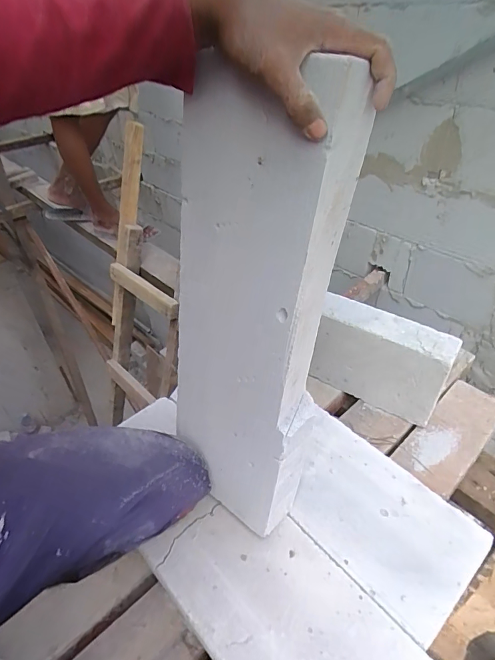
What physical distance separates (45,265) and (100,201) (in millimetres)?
801

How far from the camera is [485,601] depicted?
6.141 feet

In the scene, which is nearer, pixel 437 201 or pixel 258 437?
pixel 258 437

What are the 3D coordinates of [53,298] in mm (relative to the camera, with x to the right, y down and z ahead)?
(-1183, -193, 2506)

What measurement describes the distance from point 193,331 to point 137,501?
0.752 feet

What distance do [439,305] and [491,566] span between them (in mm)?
1183

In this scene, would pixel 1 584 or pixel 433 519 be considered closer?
pixel 1 584

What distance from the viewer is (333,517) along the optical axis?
64.5 centimetres

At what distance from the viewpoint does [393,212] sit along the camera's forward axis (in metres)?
1.247

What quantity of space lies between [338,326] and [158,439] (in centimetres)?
41.0

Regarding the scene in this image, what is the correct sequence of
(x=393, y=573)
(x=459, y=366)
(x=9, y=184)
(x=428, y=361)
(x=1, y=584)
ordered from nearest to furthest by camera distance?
(x=1, y=584), (x=393, y=573), (x=428, y=361), (x=459, y=366), (x=9, y=184)

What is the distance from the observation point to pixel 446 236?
3.978ft

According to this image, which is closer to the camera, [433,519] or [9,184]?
[433,519]

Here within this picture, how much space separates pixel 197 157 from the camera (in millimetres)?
461

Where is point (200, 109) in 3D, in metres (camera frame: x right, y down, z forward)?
(-0.048, -0.227, 0.423)

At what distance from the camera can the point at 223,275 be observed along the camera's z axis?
1.589 feet

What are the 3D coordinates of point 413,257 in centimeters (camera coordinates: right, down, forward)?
(53.9, -23.7, 133.0)

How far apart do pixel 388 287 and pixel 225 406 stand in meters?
1.080

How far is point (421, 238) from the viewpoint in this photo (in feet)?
4.161

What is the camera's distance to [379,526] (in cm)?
63.1

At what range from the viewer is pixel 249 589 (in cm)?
57.3

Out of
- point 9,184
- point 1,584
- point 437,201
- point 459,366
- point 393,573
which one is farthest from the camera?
point 9,184

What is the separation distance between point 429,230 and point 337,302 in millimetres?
587
